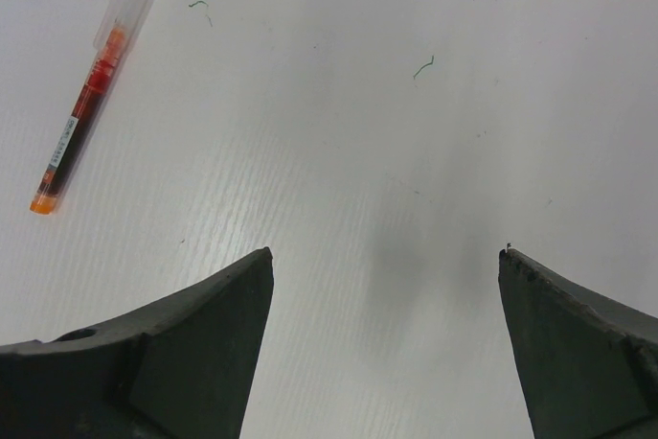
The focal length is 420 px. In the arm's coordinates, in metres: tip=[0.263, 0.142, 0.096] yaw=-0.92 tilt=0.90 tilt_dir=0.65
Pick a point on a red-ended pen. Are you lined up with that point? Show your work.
Red-ended pen: at (93, 93)
Going straight down, the gripper lands at: (385, 242)
Offset right in the picture ~ -0.165 m
Offset up in the picture ~ 0.084 m
Picture right, in the arm's axes = (cos(yaw), sin(yaw)) = (cos(-0.92), sin(-0.92)) = (0.606, -0.796)
Picture up, in the arm's axes = (-sin(yaw), cos(yaw)) = (0.796, 0.606)
Move = offset right * picture right + offset up * picture up = -0.165 * (0.606, -0.796) + 0.084 * (0.796, 0.606) = (-0.033, 0.182) m
Goal = tip + move = (0.263, 0.142) + (-0.033, 0.182) = (0.230, 0.324) m
Length of the move = sqrt((-0.033)**2 + 0.182**2) = 0.185 m
Lined up (within 0.02 m)? 0.185 >= 0.02, so no
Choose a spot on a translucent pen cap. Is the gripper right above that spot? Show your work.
Translucent pen cap: at (118, 17)
Going straight down, the gripper lands at: (385, 242)
Offset right in the picture ~ -0.154 m
Offset up in the picture ~ 0.128 m
Picture right, in the arm's axes = (cos(yaw), sin(yaw)) = (cos(-0.92), sin(-0.92)) = (0.606, -0.796)
Picture up, in the arm's axes = (-sin(yaw), cos(yaw)) = (0.796, 0.606)
Move = offset right * picture right + offset up * picture up = -0.154 * (0.606, -0.796) + 0.128 * (0.796, 0.606) = (0.009, 0.200) m
Goal = tip + move = (0.263, 0.142) + (0.009, 0.200) = (0.272, 0.342) m
Length of the move = sqrt(0.009**2 + 0.200**2) = 0.200 m
Lined up (within 0.02 m)? 0.200 >= 0.02, so no
